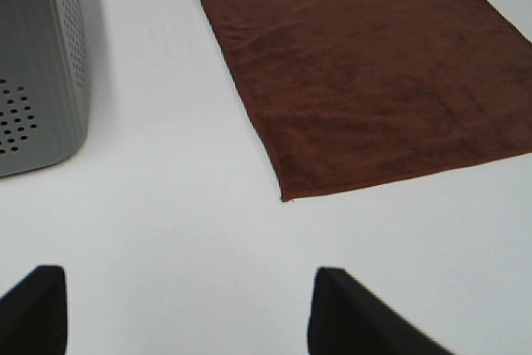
The scene depth at the basket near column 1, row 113 is 418 millimetres.
With respect to the fingers, the basket is located on the left.
